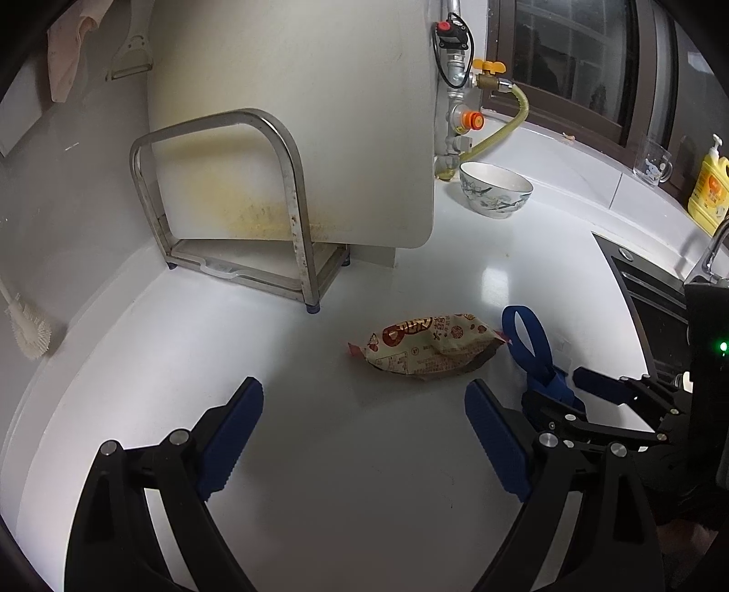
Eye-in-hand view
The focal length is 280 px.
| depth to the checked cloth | not in view |
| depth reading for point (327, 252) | 25.9 centimetres |
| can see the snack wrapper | yes |
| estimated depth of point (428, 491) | 14.0 centimetres |
